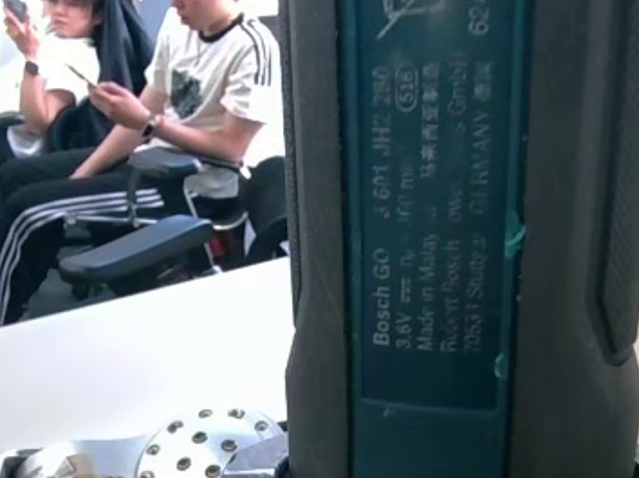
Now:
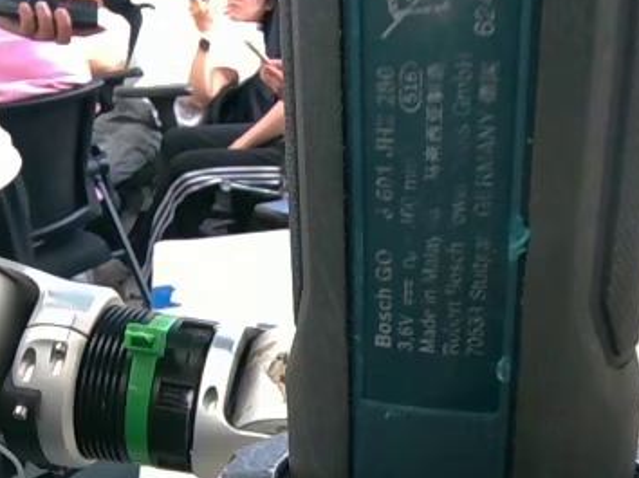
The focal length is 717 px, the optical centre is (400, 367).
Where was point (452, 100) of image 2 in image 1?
moved
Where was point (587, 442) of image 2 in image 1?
on the gripper
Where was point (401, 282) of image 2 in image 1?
moved
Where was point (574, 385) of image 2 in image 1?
on the gripper
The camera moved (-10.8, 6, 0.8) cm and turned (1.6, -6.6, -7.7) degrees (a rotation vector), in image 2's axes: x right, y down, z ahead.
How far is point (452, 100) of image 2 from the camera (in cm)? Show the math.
In image 1: it moved, so can't triangulate
Estimated depth: about 5.6 cm
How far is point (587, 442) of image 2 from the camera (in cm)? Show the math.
In image 1: it moves with the camera, so can't triangulate
Estimated depth: about 6.5 cm
